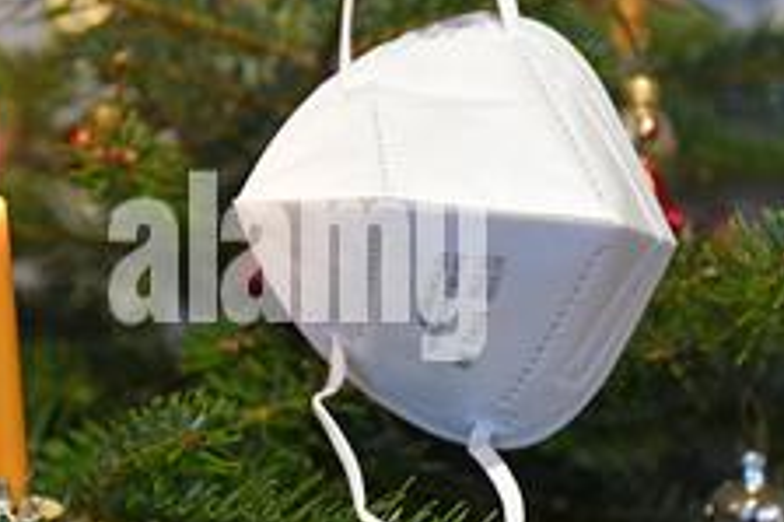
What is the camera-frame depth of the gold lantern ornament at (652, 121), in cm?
65.5
